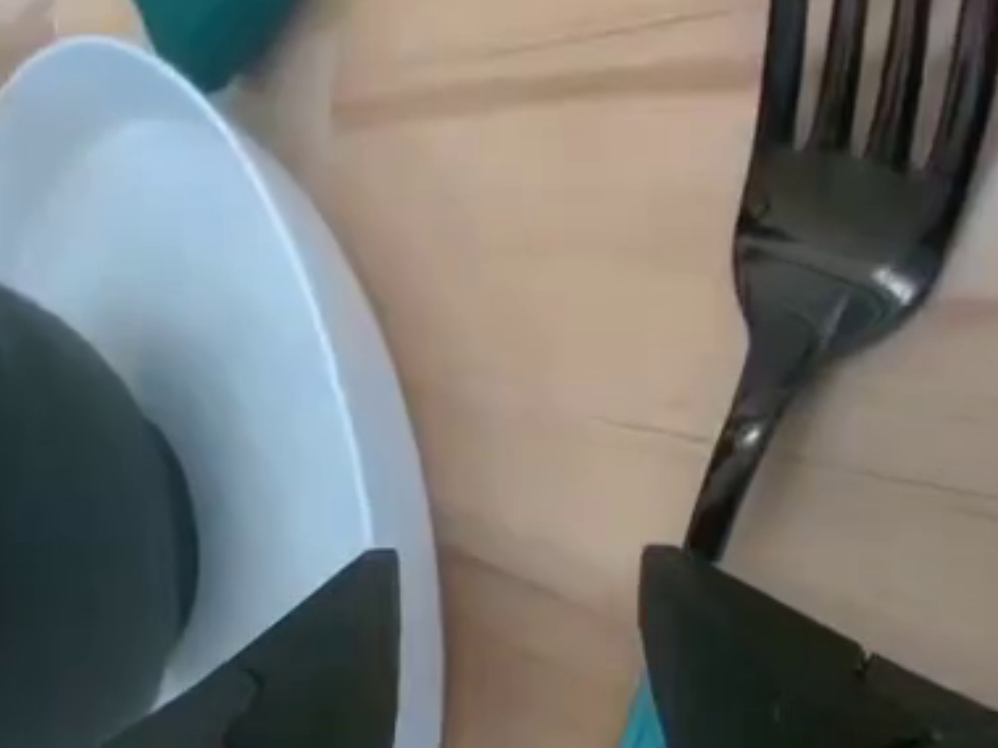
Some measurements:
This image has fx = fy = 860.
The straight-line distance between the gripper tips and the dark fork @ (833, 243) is 55 millimeters.
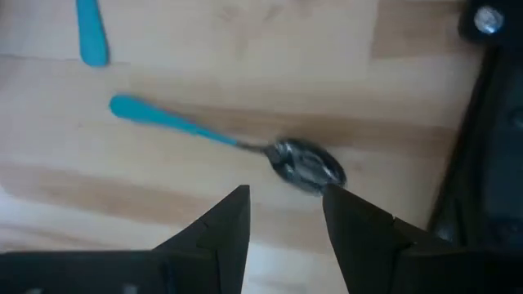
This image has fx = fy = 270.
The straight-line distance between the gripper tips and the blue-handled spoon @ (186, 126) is 113 millimeters.
